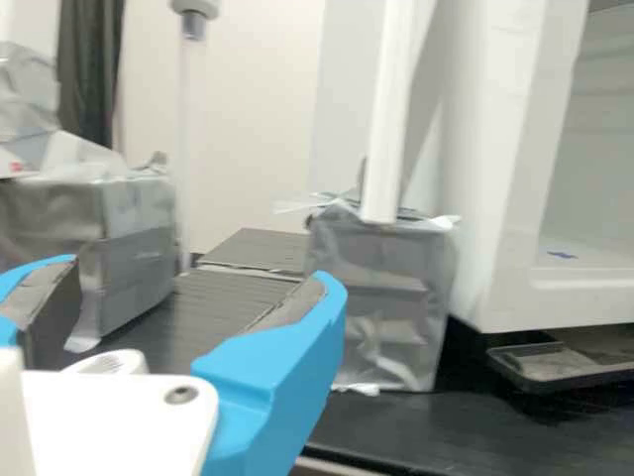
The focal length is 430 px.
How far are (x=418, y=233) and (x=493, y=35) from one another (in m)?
0.14

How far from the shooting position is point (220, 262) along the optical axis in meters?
0.54

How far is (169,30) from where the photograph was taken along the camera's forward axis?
3.724ft

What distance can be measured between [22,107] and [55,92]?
0.124 feet

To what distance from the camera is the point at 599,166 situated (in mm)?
505

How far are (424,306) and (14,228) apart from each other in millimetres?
286

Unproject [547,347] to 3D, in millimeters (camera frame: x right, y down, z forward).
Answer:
(160, 78, 309)

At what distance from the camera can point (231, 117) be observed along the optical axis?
1133 mm

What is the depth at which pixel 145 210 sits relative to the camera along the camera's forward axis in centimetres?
34.2

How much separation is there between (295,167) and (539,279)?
87.8cm

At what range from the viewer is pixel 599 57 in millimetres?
511

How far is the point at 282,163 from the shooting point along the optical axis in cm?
112.9

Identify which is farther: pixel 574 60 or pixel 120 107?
pixel 120 107

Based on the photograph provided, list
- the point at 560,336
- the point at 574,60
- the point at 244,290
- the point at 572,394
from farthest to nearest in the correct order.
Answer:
the point at 244,290
the point at 560,336
the point at 572,394
the point at 574,60

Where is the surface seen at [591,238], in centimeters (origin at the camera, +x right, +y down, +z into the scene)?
(31.2, 0.1, 50.4)

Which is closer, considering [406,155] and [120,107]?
[406,155]

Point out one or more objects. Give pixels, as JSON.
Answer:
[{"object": "white round cap", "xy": [108, 363]}]

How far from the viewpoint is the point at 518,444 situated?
240 mm
